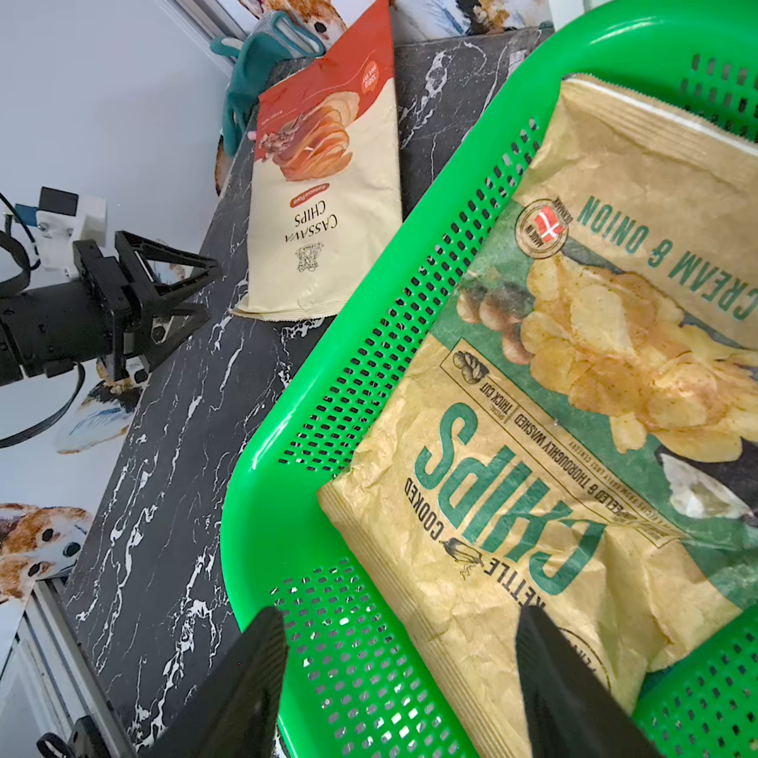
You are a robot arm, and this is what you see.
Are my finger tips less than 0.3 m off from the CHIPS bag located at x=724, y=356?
Yes
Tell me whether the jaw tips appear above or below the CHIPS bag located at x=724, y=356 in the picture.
Below
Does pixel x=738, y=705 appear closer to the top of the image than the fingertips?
No
